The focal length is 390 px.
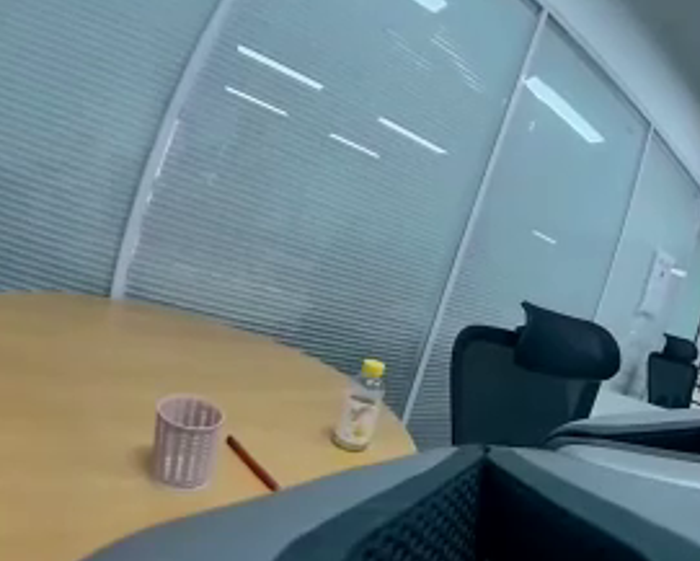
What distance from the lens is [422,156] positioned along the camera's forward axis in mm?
1345

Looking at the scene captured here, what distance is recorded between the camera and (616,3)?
1.44m

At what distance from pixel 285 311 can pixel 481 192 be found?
33.52 inches

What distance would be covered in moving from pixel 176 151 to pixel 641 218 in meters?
2.34

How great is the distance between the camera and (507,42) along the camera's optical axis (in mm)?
1338

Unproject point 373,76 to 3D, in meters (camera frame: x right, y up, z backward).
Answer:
(0.047, 0.678, -1.229)

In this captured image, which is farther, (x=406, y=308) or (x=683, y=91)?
(x=683, y=91)

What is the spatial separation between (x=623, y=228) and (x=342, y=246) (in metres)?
1.64

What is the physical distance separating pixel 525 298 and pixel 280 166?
3.882 feet

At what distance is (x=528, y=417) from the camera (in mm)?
848

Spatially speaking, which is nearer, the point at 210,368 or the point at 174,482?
the point at 174,482

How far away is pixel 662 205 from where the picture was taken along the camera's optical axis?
1918 millimetres

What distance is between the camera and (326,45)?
1.16m

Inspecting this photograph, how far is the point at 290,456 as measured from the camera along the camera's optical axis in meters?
0.64

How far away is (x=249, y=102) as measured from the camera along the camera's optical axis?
1144 mm

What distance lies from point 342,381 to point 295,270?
0.43 meters

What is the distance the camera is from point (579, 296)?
5.857ft

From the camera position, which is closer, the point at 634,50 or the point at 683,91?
the point at 634,50

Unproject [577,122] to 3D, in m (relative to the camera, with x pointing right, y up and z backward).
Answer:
(1.033, 0.762, -1.534)

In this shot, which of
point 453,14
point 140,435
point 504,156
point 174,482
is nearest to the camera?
point 174,482

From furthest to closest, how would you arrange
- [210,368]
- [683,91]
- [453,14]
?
[683,91] > [453,14] > [210,368]

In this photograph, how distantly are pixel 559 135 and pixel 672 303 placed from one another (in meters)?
1.81

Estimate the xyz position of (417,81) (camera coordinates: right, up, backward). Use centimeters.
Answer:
(20.4, 70.3, -127.5)
